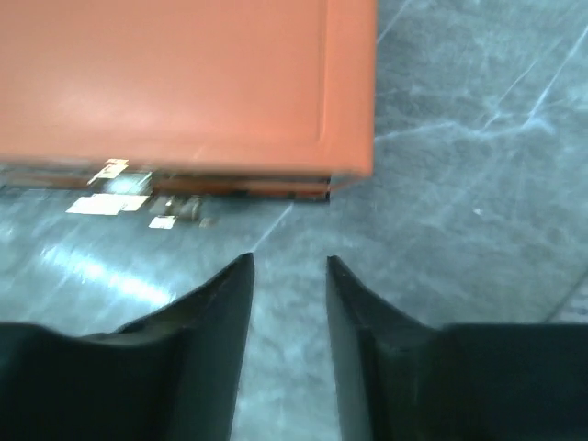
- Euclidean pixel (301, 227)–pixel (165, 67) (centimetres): 16.1
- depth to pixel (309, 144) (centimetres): 9.8
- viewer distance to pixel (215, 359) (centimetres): 8.8
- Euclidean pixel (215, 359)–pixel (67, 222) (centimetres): 20.7
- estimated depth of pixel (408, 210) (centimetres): 25.1
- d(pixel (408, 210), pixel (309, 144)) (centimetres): 16.9
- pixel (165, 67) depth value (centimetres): 9.8
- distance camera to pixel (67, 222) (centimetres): 24.1
